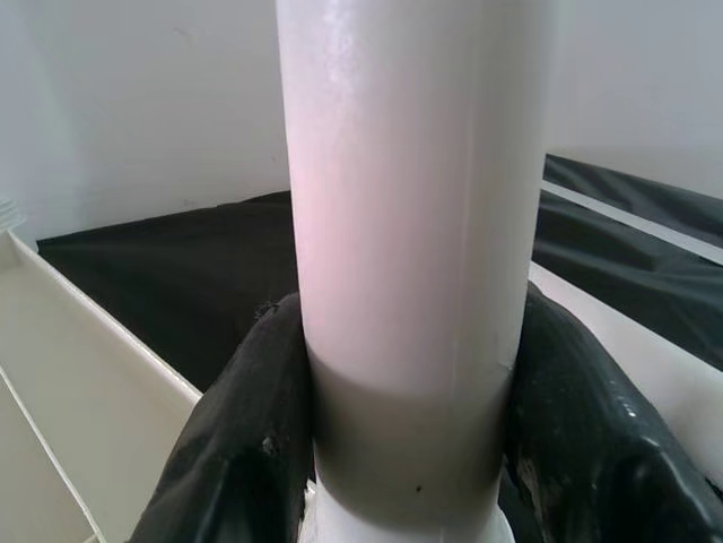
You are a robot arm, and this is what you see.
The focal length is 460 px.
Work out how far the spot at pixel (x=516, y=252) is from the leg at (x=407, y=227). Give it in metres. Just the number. 0.017
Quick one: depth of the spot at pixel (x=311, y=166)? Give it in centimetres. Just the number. 6.2
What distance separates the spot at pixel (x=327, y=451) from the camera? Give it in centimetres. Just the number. 7.5
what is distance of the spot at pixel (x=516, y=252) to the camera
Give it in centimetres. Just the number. 6.2
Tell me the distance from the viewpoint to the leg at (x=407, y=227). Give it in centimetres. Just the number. 5.7
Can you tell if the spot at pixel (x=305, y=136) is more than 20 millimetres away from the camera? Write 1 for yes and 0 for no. 1
